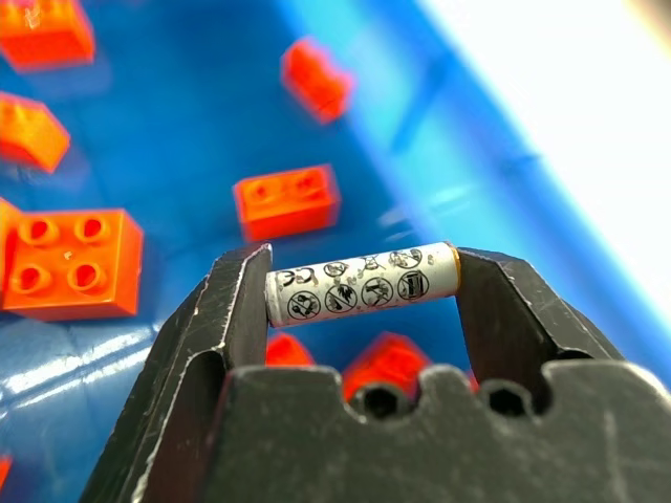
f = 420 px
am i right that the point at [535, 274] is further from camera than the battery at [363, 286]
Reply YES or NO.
NO
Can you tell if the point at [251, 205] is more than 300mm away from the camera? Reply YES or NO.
NO
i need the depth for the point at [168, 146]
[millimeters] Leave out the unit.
162
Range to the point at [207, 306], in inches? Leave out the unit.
2.8
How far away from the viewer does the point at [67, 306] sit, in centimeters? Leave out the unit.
12.2
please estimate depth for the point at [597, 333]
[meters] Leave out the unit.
0.065
